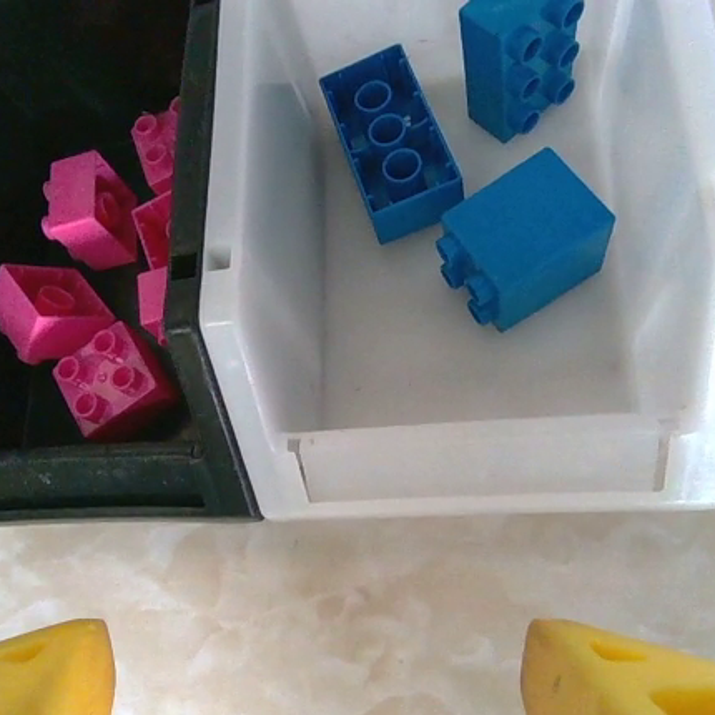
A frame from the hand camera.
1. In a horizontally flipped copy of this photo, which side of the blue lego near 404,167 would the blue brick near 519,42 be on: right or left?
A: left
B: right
A
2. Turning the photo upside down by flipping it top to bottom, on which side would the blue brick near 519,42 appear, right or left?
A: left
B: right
B
